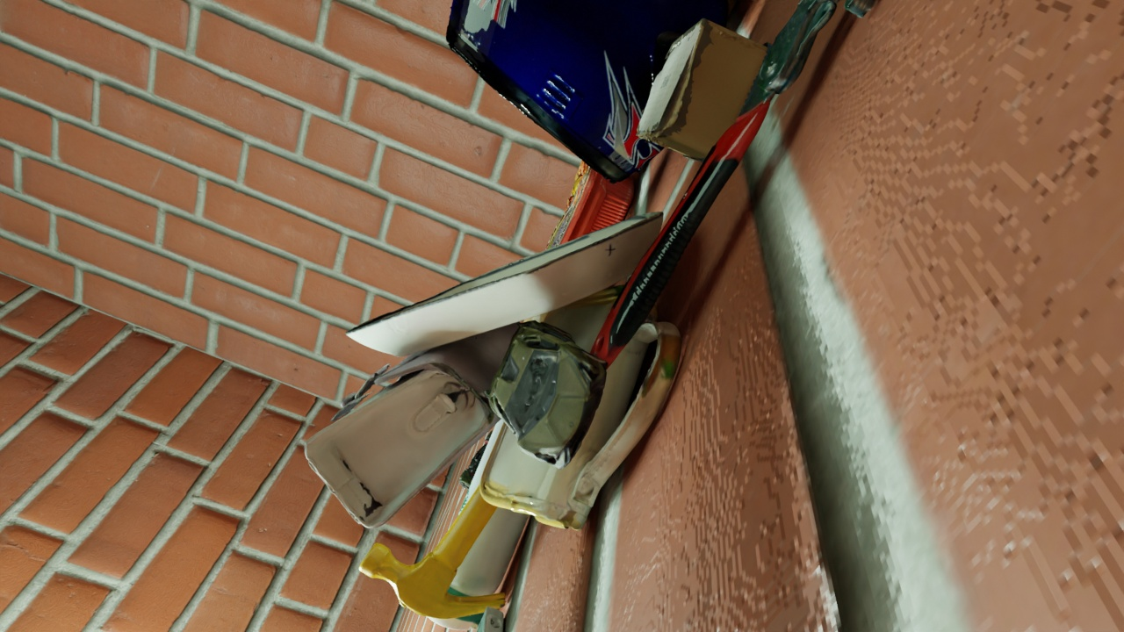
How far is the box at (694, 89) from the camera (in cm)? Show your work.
Opposite edges: (728, 29), (672, 150)
Physical size parallel to the image plane ≈ 10.0 cm
Size in the image = √((728 − 672)² + (150 − 29)²) = 133 px
Focal length ≈ 810 px
Distance = focal length × physical size ÷ size in the image = 810 × 10.0 ÷ 133 = 60.9 cm
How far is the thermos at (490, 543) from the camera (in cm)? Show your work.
Opposite edges: (503, 423), (446, 628)
Physical size parallel to the image plane ≈ 20.7 cm
Size in the image = √((503 − 446)² + (628 − 423)²) = 213 px
Distance = focal length × physical size ÷ size in the image = 810 × 20.7 ÷ 213 = 78.7 cm
